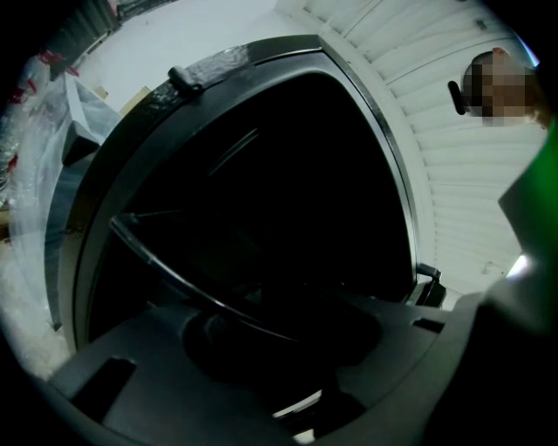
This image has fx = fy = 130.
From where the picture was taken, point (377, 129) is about 70 mm away.
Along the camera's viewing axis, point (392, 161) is 80 mm out.
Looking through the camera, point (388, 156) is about 78 mm away.
